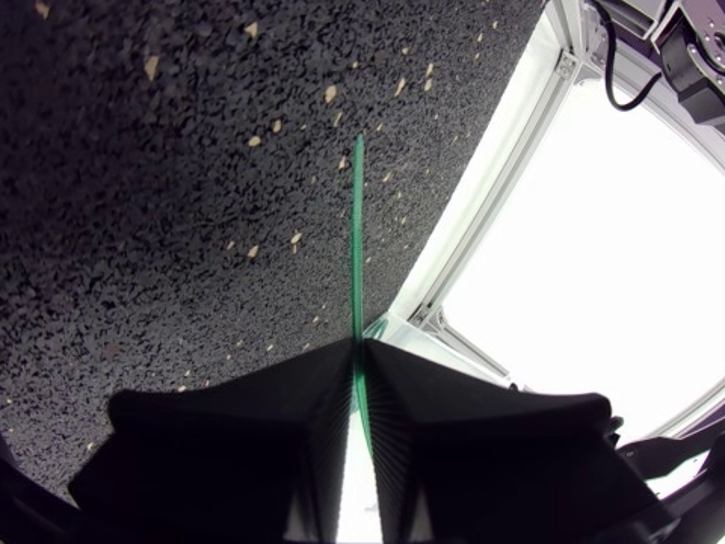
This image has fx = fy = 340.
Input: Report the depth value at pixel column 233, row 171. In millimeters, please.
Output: ~80 mm
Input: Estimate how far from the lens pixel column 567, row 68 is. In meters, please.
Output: ~0.416 m
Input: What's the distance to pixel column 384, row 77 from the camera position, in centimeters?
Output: ~10.3 cm
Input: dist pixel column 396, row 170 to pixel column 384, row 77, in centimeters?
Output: ~6.3 cm
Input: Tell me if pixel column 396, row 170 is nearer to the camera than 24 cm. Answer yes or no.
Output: yes
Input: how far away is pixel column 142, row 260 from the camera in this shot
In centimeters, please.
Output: ~7.2 cm
